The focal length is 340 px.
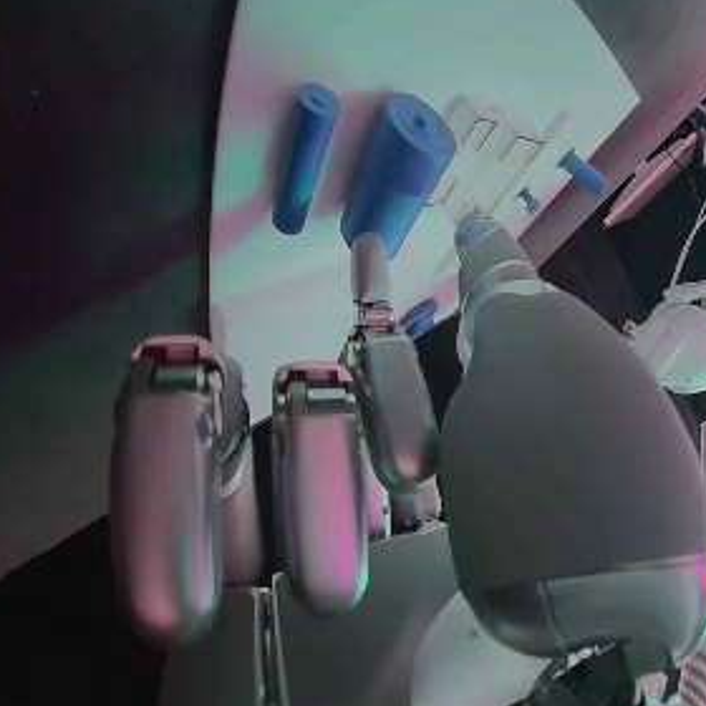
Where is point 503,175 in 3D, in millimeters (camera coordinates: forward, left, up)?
(183, -89, 89)

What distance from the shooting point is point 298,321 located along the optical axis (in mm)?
239

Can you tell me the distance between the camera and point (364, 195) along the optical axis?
133 millimetres

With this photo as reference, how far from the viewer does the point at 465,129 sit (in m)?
0.14

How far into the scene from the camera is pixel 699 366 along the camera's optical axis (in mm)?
230

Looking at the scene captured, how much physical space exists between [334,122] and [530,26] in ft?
0.35

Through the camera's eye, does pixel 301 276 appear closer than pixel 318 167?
No

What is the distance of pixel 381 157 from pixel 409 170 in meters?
0.01

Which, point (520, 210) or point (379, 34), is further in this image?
point (520, 210)

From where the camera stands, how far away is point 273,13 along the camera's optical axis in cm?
7.7

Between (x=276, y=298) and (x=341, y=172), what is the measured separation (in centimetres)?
7.8

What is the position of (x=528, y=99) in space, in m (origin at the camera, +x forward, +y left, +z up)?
(0.159, -0.097, 0.122)

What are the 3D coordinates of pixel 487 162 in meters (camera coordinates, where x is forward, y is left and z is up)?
(0.167, -0.072, 0.087)

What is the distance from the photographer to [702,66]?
0.22 m

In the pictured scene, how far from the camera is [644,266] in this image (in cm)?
192.1

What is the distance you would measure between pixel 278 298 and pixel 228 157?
9.7 cm

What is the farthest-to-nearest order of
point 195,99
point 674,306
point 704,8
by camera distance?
point 674,306 → point 704,8 → point 195,99

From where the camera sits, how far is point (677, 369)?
24.1 cm

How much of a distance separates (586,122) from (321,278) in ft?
0.80

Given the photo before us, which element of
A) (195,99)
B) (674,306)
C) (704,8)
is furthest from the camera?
(674,306)

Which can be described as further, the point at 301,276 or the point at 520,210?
the point at 520,210

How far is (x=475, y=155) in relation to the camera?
159 millimetres
